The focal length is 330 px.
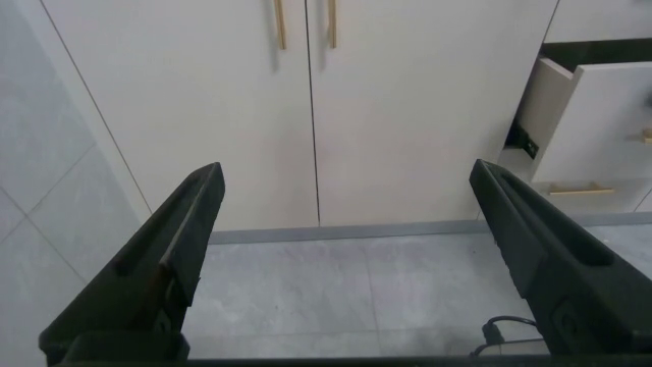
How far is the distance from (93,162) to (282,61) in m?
0.44

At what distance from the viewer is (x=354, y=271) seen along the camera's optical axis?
36.06 inches

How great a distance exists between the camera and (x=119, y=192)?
2.449 ft

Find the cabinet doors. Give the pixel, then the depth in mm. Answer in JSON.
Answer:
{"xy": [305, 102], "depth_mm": 648}

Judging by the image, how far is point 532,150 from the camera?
699mm

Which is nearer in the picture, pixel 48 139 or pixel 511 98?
pixel 48 139

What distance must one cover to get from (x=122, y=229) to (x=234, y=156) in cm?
31.6

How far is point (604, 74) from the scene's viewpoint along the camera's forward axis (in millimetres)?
518

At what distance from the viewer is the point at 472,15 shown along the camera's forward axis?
552 millimetres

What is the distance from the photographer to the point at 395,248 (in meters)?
0.97

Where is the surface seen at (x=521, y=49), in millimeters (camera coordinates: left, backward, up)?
(-351, -592, 251)

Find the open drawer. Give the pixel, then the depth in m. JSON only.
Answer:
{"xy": [602, 121], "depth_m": 0.583}

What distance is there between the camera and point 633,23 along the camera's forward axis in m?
0.58

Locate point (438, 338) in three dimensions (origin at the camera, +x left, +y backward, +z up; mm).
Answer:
(-262, -770, -351)

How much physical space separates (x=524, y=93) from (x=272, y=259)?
29.17 inches

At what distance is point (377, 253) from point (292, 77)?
560mm

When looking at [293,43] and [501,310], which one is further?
[501,310]

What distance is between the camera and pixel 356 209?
2.801 feet

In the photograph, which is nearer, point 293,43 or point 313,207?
point 293,43
